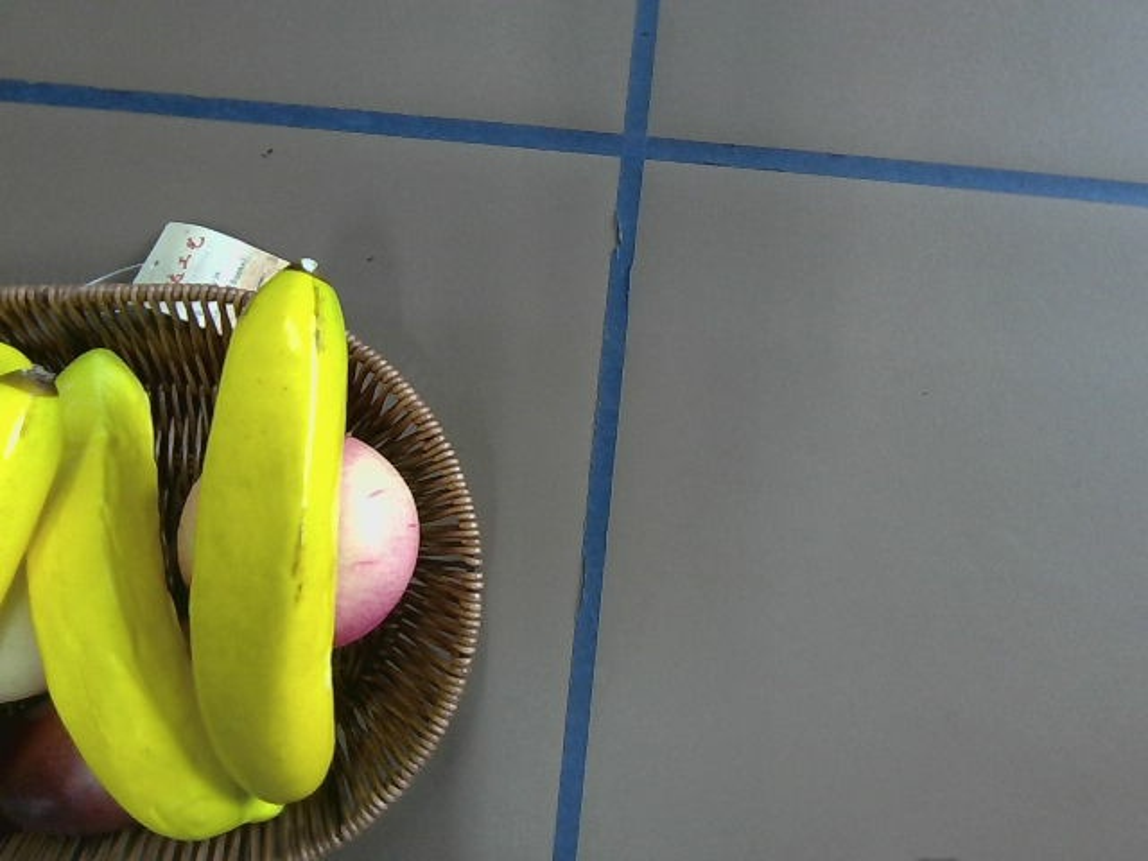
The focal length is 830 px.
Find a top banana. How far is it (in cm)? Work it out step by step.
Pixel: (273, 461)
Endpoints: (257, 794), (276, 274)
Apparent size = sqrt((276 - 257)**2 + (794 - 274)**2) = 520 px
Physical size ~ 16.0 cm
Depth = focal length * physical size / apparent size = 830 * 16.0 / 520 = 25.5 cm
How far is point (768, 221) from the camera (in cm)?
36.1
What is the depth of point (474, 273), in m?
0.36
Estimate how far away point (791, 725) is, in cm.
35.6
